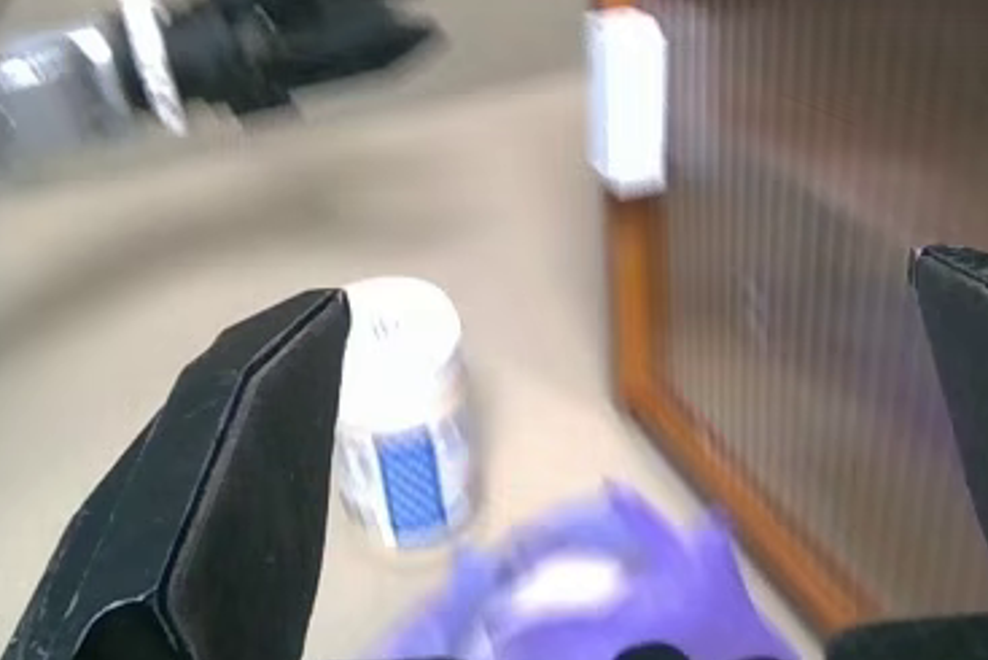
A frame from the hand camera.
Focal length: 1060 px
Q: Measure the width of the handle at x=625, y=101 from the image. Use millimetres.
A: 28 millimetres.
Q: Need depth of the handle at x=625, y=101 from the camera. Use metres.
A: 0.360 metres.
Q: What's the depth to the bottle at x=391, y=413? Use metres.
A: 0.355 metres.
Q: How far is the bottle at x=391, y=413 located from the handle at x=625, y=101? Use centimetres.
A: 13.2 centimetres.
